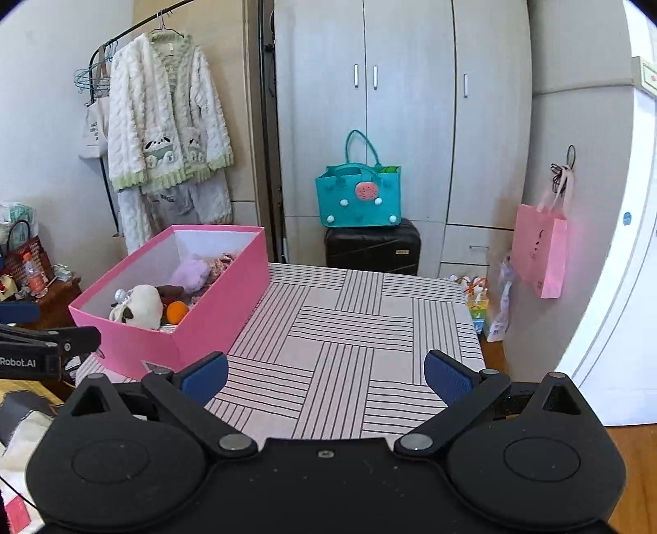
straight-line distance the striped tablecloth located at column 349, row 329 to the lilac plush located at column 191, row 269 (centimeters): 26.6
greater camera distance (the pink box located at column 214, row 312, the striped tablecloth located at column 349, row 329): striped tablecloth
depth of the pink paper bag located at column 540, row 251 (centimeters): 78.9
